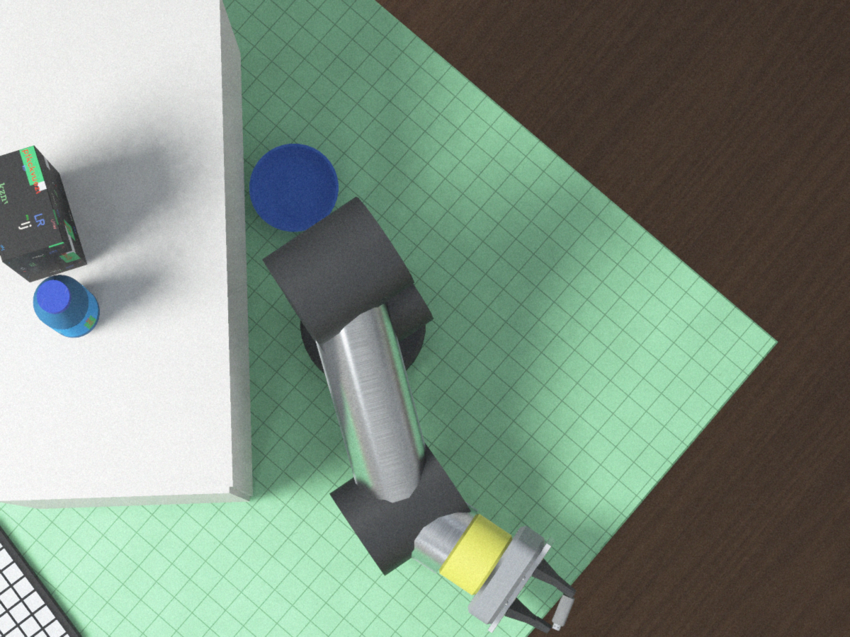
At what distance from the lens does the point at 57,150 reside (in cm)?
241.8

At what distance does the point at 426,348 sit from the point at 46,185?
58.1cm

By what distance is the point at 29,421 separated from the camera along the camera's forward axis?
2.390 metres

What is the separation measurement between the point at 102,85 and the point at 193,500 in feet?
1.479

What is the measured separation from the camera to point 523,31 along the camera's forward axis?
3655mm

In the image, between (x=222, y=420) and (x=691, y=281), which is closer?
(x=222, y=420)

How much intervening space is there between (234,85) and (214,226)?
0.256 metres

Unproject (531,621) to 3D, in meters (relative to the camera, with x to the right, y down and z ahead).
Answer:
(0.111, 0.316, 2.580)

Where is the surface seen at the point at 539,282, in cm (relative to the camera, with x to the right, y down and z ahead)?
(12.5, -3.9, 270.0)

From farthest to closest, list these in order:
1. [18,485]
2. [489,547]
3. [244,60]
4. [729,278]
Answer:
1. [729,278]
2. [244,60]
3. [489,547]
4. [18,485]

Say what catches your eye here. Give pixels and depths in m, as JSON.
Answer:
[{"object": "bowl", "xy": [293, 187], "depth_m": 2.706}, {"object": "box", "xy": [35, 218], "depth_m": 2.247}]

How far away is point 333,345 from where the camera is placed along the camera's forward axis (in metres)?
2.443

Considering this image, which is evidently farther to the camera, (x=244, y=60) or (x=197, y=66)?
(x=244, y=60)

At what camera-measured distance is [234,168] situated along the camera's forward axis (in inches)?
101.14

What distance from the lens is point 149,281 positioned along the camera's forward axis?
7.889ft

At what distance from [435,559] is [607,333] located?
0.330 metres

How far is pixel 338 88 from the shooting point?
2.721 metres

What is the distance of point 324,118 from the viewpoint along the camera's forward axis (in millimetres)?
2718
